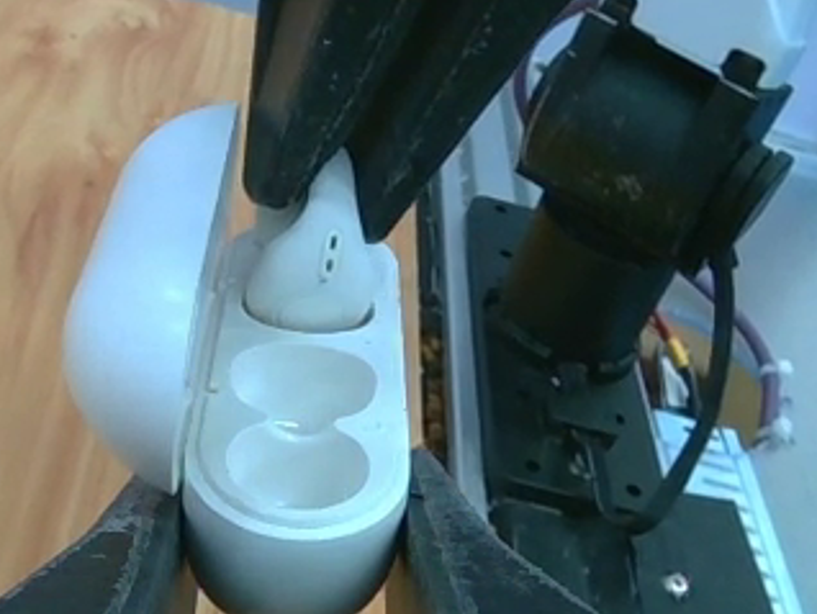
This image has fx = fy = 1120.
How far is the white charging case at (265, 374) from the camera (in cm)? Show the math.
True span ≈ 5.2 cm
Opposite edges: (124, 171), (392, 557)
Apparent span = √((392 − 124)² + (557 − 171)²) = 470 px
Depth = focal length × true span / apparent span = 1120 × 5.2 / 470 = 12.4 cm
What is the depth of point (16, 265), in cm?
43.1
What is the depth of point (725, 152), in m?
0.37
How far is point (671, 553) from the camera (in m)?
0.40
